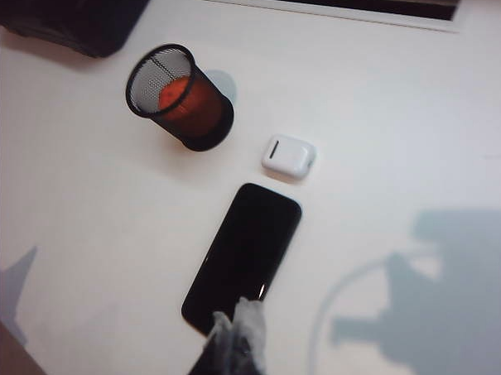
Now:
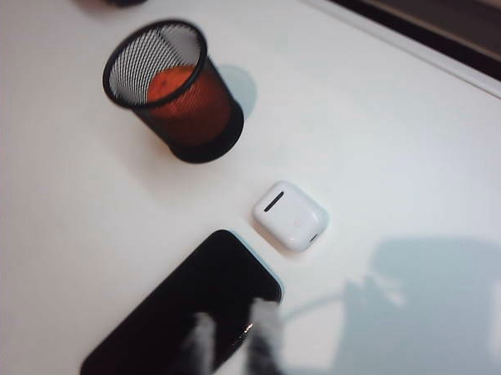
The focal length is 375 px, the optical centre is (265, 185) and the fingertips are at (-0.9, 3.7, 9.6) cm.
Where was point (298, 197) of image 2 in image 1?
[289, 141]
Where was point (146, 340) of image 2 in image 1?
[224, 272]
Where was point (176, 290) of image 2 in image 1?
[231, 234]
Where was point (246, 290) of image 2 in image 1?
[279, 216]
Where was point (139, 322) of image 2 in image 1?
[214, 263]
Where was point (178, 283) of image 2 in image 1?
[230, 229]
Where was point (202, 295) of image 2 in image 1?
[250, 230]
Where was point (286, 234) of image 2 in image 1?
[290, 167]
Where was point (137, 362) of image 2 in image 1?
[223, 288]
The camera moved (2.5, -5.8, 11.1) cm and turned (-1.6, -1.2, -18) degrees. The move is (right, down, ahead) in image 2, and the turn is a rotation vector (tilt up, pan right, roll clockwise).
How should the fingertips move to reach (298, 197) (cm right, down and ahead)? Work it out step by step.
Same point in image 1: (289, 141)
Lens distortion: small
With the camera's turn undone = (289, 141) rotated by (1.6, 1.2, 18) degrees = (311, 141)
Disparity in y = 141 - 197 = -56 px
Pixels from centre = 141 - 185 = -44 px
Depth = (focal length · move down - pixels from centre · move ahead) / disparity = (375 · (-5.8) - (-44) · 11.1) / (-56) = (-2175 - (-488.4)) / (-56) = -1686.6 / (-56) = 30.1 cm
Right of the camera = (x - centre x) · depth / focal length = (298 - 265) · 30.1 / 375 = 2.6 cm
Down from the camera = (y - centre y) · depth / focal length = (197 - 185) · 30.1 / 375 = 1.0 cm
From the fingertips = (right, down, depth) - fingertips = (2.6, 1.0, 30.1) - (-0.9, 3.7, 9.6) = (3.5, -2.7, 20.5) cm
Between the fingers? no
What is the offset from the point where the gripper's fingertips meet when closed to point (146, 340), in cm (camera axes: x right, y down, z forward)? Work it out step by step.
Same point in image 1: (224, 272)
Lens distortion: small
With the camera's turn undone = (224, 272) rotated by (1.6, 1.2, 18) degrees = (209, 245)
Disparity in y = 245 - 340 = -95 px
Pixels from centre = 245 - 185 = 60 px
Depth = (focal length · move down - pixels from centre · move ahead) / disparity = (375 · (-5.8) - 60 · 11.1) / (-95) = (-2175 - 666) / (-95) = -2841 / (-95) = 29.9 cm
Right of the camera = (x - centre x) · depth / focal length = (146 - 265) · 29.9 / 375 = -9.5 cm
Down from the camera = (y - centre y) · depth / focal length = (340 - 185) · 29.9 / 375 = 12.4 cm
From the fingertips = (right, down, depth) - fingertips = (-9.5, 12.4, 29.9) - (-0.9, 3.7, 9.6) = (-8.6, 8.7, 20.3) cm
Between the fingers? no
